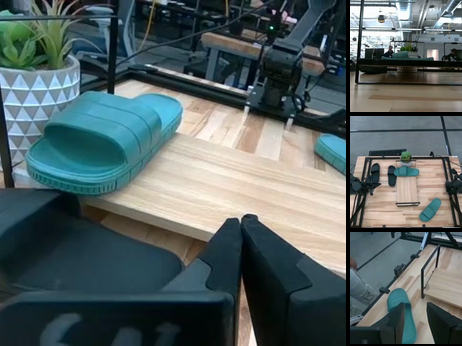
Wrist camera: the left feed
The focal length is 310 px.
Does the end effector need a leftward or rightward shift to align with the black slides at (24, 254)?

left

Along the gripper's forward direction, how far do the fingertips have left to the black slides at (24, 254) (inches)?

4.1 in

